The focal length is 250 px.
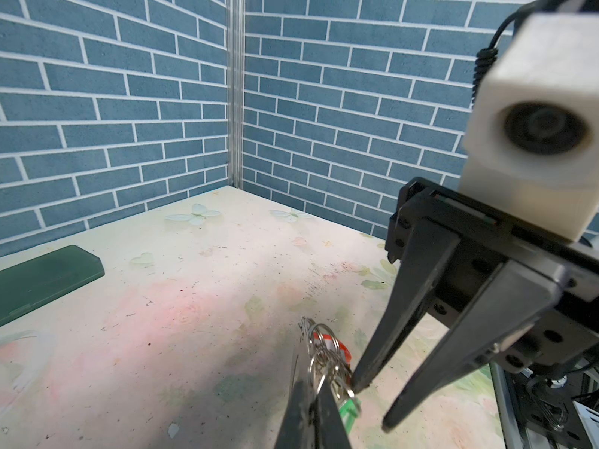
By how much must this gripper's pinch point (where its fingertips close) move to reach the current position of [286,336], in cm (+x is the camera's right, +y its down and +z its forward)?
(-2.0, 8.7, 24.8)

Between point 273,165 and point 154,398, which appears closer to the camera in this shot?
point 154,398

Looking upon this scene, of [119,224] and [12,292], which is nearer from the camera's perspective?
[12,292]

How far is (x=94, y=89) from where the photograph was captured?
0.485m

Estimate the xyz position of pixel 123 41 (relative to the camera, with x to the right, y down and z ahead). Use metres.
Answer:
(-0.322, -0.312, 0.506)

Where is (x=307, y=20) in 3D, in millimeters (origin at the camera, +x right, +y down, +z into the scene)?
(20, -441, 627)

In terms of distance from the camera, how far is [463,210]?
125 millimetres

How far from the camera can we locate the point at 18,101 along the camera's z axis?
40.8 cm

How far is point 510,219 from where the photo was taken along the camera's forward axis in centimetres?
11.5

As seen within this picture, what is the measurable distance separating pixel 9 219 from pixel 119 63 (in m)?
0.312

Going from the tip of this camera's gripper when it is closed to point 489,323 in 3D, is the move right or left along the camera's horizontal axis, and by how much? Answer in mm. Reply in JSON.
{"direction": "right", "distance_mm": 72}

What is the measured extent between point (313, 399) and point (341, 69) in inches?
26.68

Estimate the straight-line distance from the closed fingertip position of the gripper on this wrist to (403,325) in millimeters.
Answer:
53

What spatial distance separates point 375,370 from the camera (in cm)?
11.4

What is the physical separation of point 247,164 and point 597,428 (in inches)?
34.88

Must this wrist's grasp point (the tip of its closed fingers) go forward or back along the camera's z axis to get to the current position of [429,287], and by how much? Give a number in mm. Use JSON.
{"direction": "forward", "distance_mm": 27}

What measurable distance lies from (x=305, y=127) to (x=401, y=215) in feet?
2.070

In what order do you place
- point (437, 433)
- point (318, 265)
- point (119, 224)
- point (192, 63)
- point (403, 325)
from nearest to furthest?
point (403, 325) < point (437, 433) < point (318, 265) < point (119, 224) < point (192, 63)

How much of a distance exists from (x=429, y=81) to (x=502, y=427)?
57.2 cm

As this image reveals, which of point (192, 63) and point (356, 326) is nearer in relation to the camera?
point (356, 326)

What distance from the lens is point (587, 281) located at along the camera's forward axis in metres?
0.087

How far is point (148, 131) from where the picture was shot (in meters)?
0.590

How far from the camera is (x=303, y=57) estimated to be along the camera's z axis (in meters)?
0.658

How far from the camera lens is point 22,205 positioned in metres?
0.437

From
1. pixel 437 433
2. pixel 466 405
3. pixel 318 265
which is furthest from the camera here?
pixel 318 265

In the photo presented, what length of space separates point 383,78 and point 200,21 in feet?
1.448

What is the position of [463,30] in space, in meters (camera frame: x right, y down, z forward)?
(0.311, -0.340, 0.494)
